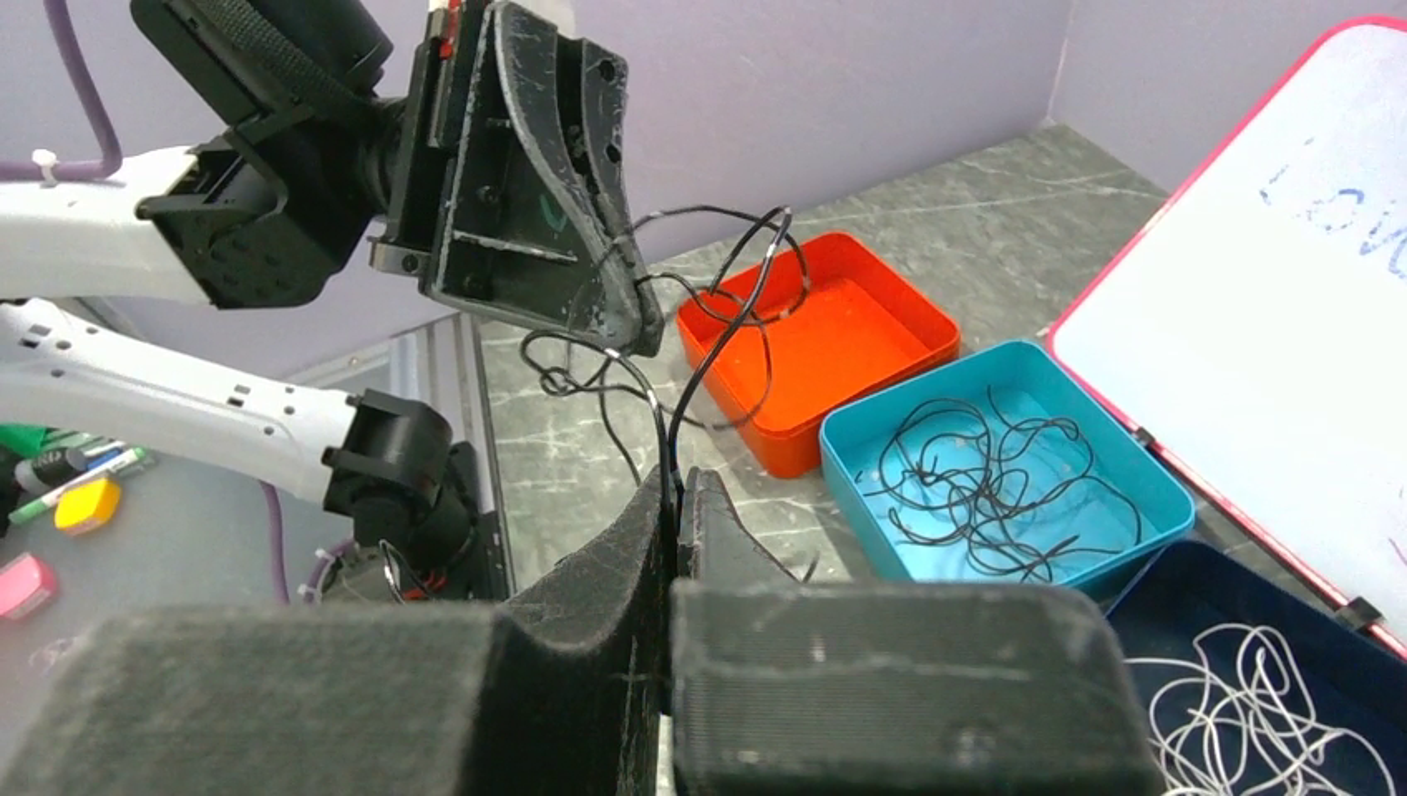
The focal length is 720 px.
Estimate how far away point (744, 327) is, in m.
0.69
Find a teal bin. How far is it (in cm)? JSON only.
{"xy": [1012, 480], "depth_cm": 53.2}
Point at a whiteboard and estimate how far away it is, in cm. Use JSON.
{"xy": [1233, 332], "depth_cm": 48.3}
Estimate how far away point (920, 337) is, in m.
0.63
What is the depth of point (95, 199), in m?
0.32
